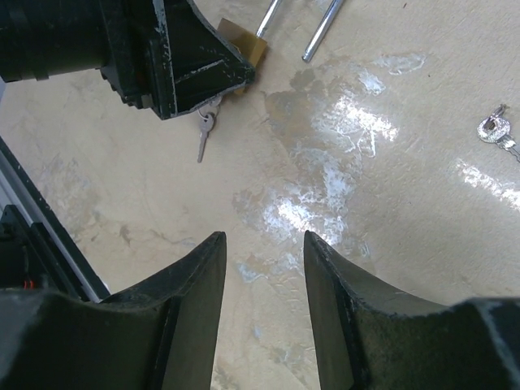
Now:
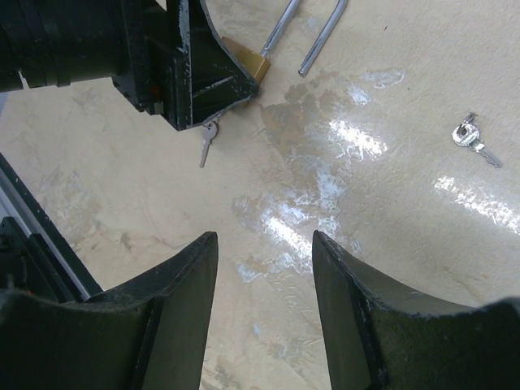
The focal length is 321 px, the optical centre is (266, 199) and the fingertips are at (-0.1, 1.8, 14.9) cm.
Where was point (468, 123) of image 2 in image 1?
[497, 116]
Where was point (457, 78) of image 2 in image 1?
[486, 64]
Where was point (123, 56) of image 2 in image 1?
[104, 44]
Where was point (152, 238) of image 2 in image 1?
[151, 232]
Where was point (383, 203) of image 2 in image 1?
[395, 204]
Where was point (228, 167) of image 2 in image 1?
[229, 160]
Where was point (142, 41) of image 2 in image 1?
[122, 25]
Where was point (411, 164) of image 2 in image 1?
[429, 161]
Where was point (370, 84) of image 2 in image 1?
[385, 70]
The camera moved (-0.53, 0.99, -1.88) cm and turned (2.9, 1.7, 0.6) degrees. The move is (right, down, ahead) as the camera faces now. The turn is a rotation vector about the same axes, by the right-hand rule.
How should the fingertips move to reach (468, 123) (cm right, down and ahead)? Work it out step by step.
Same point in image 1: (497, 116)
Lens distortion: small
With the camera's turn undone = (497, 116) rotated by (-2.9, -1.7, -0.6) degrees = (480, 132)
Parallax in x = 480 - 468 = 12 px
Pixels from centre = 480 - 266 = 214 px
Depth = (focal length · move right - pixels from centre · move ahead) / parallax = (321 · (-0.53) - 214 · (-1.88)) / 12 = (-170.13 - (-402.32)) / 12 = 232.19 / 12 = 19.3 cm
Right of the camera ≈ 12.3 cm
Down from the camera ≈ -4.7 cm
From the fingertips = (right, down, depth) - fingertips = (12.3, -4.7, 19.3) - (-0.1, 1.8, 14.9) = (12.4, -6.5, 4.4) cm
Between the fingers? no
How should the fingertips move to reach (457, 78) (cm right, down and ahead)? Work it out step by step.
Same point in image 1: (486, 64)
Lens distortion: small
With the camera's turn undone = (486, 64) rotated by (-2.9, -1.7, -0.6) degrees = (467, 83)
Parallax in x = 467 - 457 = 10 px
Pixels from centre = 467 - 266 = 201 px
Depth = (focal length · move right - pixels from centre · move ahead) / parallax = (321 · (-0.53) - 201 · (-1.88)) / 10 = (-170.13 - (-377.88)) / 10 = 207.75 / 10 = 20.8 cm
Right of the camera ≈ 12.5 cm
Down from the camera ≈ -8.0 cm
From the fingertips = (right, down, depth) - fingertips = (12.5, -8.0, 20.8) - (-0.1, 1.8, 14.9) = (12.6, -9.8, 5.9) cm
Between the fingers? no
